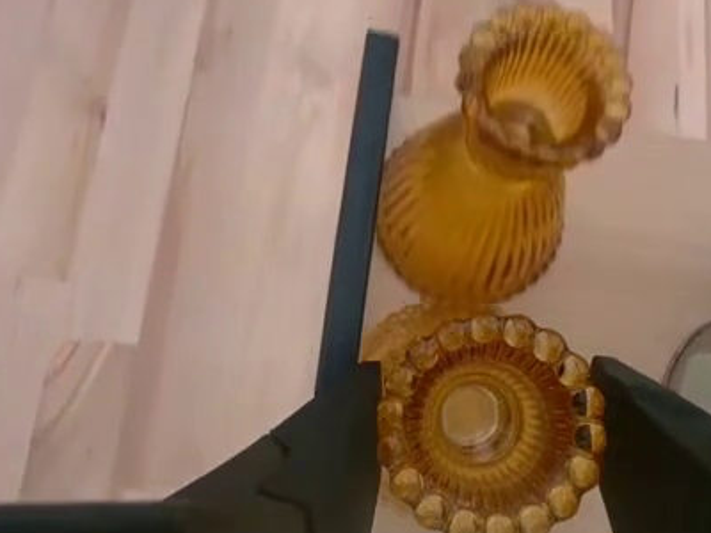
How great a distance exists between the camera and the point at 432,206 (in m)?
0.18

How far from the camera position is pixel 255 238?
36.1 centimetres

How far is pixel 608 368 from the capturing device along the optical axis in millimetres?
95

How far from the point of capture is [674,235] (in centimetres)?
20.9

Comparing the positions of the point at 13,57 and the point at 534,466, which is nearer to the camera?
the point at 534,466

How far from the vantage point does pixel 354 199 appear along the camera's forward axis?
0.18 meters

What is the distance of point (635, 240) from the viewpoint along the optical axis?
0.684ft

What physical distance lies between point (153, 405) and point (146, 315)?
2.06 inches

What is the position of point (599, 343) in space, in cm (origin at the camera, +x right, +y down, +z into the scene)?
(8.9, 2.8, 20.0)

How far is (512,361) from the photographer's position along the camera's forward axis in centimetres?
10.1

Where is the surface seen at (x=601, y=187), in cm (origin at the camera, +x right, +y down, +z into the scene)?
(9.5, -3.1, 21.3)

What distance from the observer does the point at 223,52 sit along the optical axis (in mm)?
391

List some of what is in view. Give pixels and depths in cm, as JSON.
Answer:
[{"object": "amber holder", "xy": [484, 425], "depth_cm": 10.2}]

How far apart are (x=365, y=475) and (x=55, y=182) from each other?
346 mm

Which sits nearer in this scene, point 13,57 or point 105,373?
point 105,373

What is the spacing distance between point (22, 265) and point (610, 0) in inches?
16.61

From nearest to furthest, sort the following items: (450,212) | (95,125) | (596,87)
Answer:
(596,87)
(450,212)
(95,125)

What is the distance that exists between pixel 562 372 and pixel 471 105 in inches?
2.44
